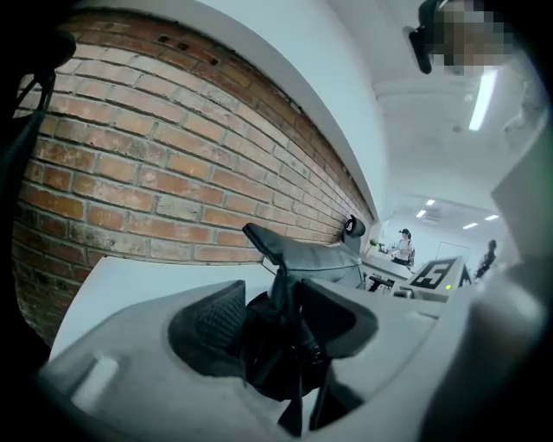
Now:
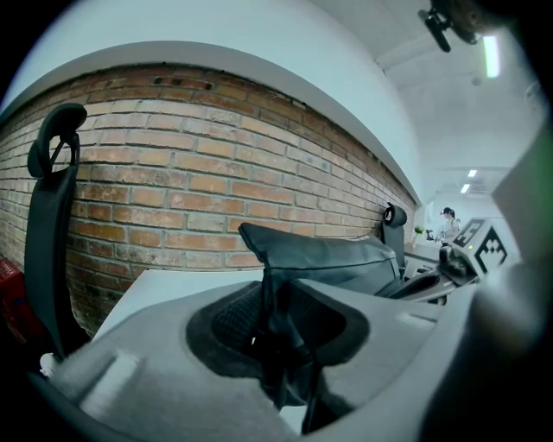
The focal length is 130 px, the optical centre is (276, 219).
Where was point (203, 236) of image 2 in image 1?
[173, 223]
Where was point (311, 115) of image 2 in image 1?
[303, 120]
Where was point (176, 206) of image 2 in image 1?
[147, 185]
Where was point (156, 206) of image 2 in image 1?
[125, 182]
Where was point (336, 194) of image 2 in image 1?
[309, 200]
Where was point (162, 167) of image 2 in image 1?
[140, 137]
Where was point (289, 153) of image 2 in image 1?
[276, 152]
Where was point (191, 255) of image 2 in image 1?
[157, 243]
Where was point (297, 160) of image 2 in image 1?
[282, 160]
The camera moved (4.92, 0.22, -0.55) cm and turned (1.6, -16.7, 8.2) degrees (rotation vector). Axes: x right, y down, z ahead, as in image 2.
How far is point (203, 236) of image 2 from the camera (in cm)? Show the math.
In image 1: (173, 223)
Lens distortion: too large to triangulate
Estimated depth ≈ 36.5 cm
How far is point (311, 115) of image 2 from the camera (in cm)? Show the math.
In image 1: (303, 120)
Lens distortion: too large to triangulate
Estimated depth ≈ 49.2 cm
